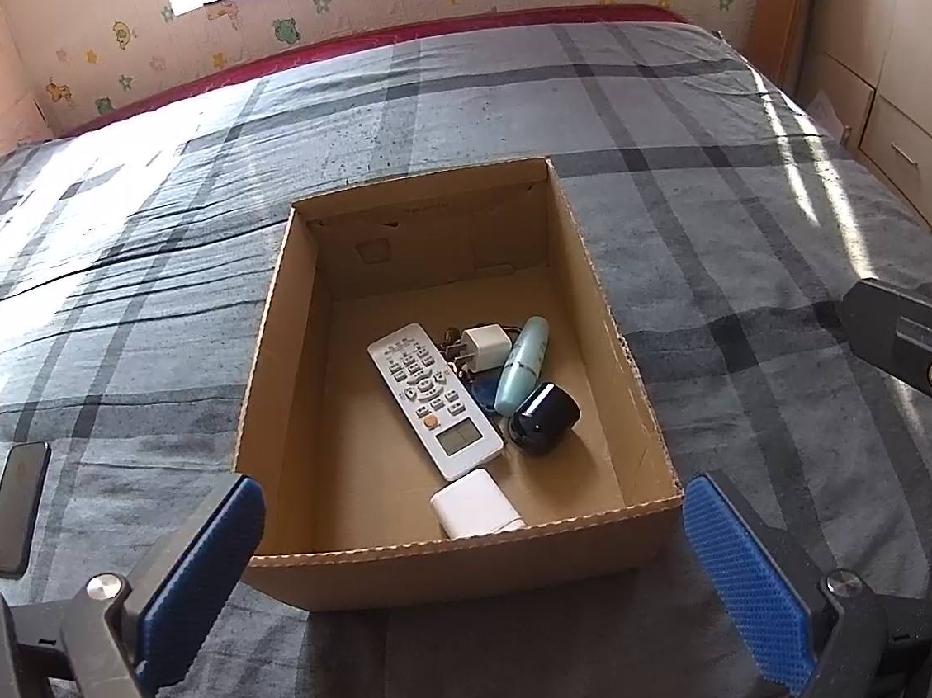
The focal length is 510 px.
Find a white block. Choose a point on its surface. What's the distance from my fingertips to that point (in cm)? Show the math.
Where the fingertips would meet: at (468, 463), depth ≈ 13.1 cm
White block: at (474, 503), depth ≈ 30.3 cm
Ahead = object depth − fingertip depth = 30.3 − 13.1 = 17.2 cm
Right of the fingertips ≈ 0.3 cm
Down from the fingertips ≈ 7.2 cm
Straight-line distance = √(ahead² + right² + down²) = √(17.2² + 0.3² + 7.2²) = 18.6 cm
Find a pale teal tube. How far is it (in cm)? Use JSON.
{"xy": [523, 362], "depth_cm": 37.0}
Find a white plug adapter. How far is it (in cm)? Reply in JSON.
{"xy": [485, 345], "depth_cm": 37.7}
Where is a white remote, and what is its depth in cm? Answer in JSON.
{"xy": [433, 400], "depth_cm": 36.4}
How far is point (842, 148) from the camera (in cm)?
55.5
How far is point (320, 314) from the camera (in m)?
0.425
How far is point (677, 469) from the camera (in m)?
0.320
